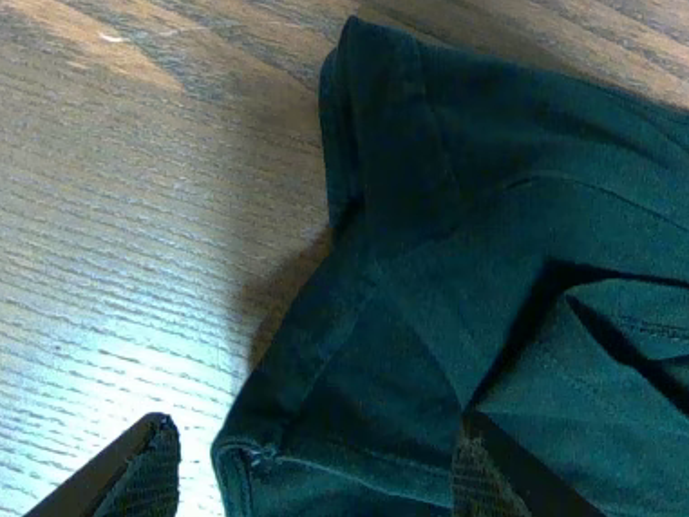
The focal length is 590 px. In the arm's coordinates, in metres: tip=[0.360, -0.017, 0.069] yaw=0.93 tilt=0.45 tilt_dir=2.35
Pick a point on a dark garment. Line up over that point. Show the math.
Dark garment: at (595, 279)
Where the gripper would land: (282, 353)
Error right in the picture ~ 0.090 m
Error up in the picture ~ 0.022 m
Picture right, in the arm's axes = (cos(yaw), sin(yaw)) = (cos(0.93), sin(0.93)) = (0.598, 0.802)
Picture up, in the arm's axes = (-sin(yaw), cos(yaw)) = (-0.802, 0.598)
Move = error right * picture right + error up * picture up = 0.090 * (0.598, 0.802) + 0.022 * (-0.802, 0.598) = (0.036, 0.085) m
Goal = tip + move = (0.360, -0.017) + (0.036, 0.085) = (0.396, 0.068) m
Length of the move = sqrt(0.036**2 + 0.085**2) = 0.092 m
Already lined up (within 0.02 m)? 0.092 >= 0.02, so no
